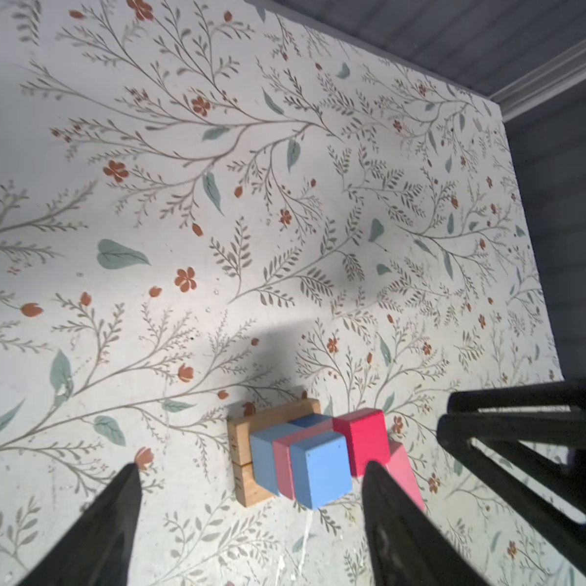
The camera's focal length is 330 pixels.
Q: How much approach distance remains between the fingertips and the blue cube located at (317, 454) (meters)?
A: Approximately 0.060 m
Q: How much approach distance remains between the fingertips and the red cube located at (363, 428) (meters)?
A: Approximately 0.080 m
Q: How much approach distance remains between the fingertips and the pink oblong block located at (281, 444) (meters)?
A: Approximately 0.073 m
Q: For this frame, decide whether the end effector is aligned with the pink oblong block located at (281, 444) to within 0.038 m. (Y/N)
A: N
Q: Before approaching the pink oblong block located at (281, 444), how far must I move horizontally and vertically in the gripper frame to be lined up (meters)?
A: Right by 0.019 m; down by 0.072 m
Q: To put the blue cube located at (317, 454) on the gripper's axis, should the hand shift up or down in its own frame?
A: Down
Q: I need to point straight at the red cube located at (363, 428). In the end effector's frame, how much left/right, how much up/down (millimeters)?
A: Right by 68 mm; down by 68 mm
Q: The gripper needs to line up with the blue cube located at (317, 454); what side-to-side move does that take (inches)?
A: Right by 1.5 in
